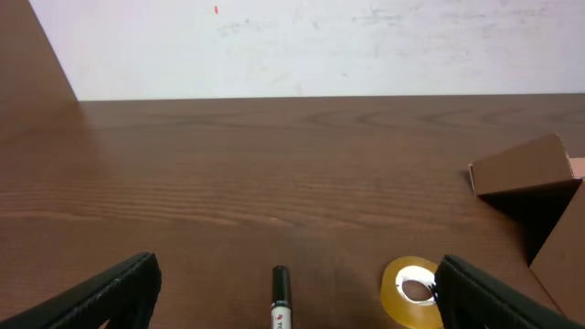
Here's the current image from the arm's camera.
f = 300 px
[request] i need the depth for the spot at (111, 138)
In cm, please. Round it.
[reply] 51 centimeters.
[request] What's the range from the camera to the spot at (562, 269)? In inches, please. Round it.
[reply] 9 inches.
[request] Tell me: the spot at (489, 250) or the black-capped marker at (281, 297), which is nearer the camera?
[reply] The black-capped marker at (281, 297).
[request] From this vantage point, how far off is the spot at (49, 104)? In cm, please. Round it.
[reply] 61 centimeters.
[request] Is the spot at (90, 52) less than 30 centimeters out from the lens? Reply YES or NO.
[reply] NO.
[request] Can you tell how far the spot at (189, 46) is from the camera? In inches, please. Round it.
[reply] 23 inches.
